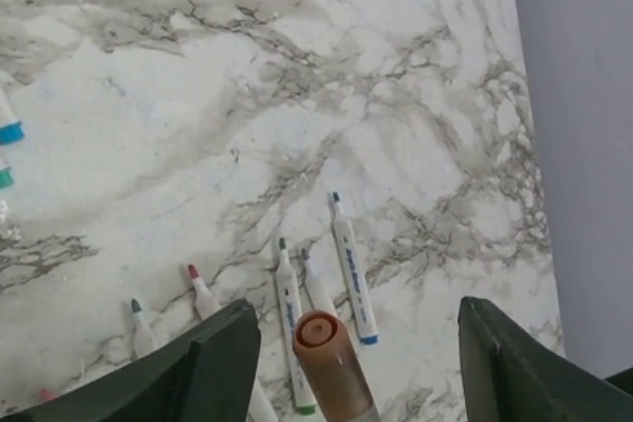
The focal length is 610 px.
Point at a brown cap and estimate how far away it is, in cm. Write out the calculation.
Location: (324, 347)
Edges: (306, 376), (356, 354)
Apparent size = sqrt((356 - 306)^2 + (376 - 354)^2) = 55 px
Physical size ≈ 1.2 cm
Distance = focal length * physical size / apparent size = 610 * 1.2 / 55 = 13.3 cm
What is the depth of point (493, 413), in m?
0.107
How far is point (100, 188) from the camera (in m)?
0.292
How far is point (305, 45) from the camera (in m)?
0.416
